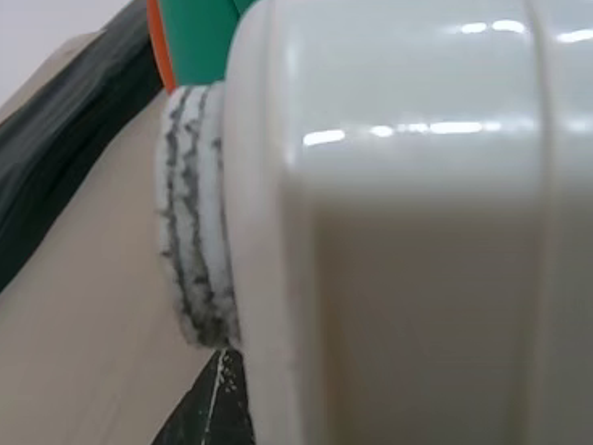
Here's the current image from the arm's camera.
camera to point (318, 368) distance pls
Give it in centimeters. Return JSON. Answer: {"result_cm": 5.9}
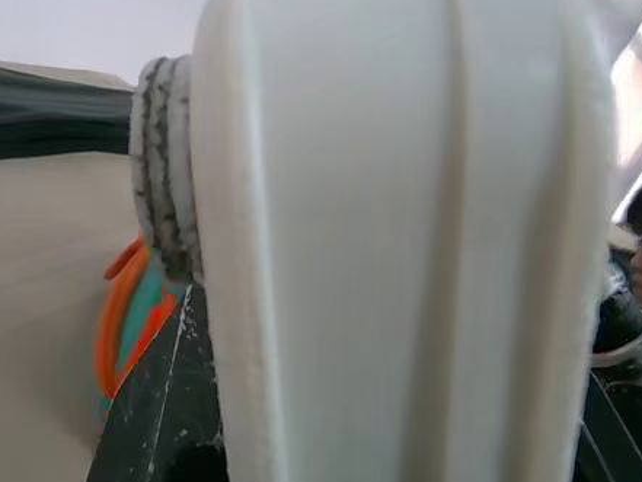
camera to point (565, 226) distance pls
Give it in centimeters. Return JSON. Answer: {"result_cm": 6.2}
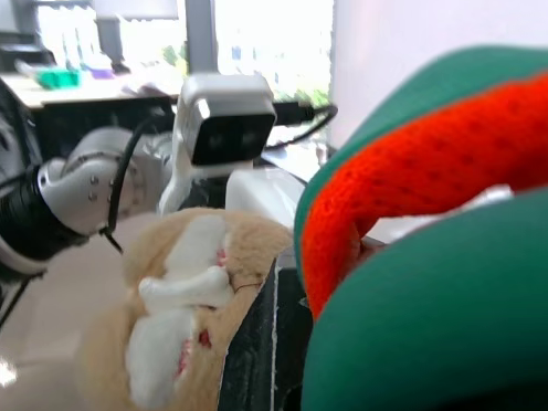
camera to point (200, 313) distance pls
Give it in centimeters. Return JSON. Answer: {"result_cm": 12.8}
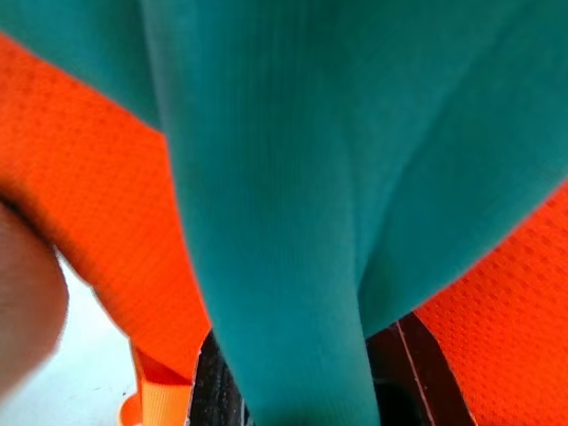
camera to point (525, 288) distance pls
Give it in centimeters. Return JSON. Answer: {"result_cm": 8.0}
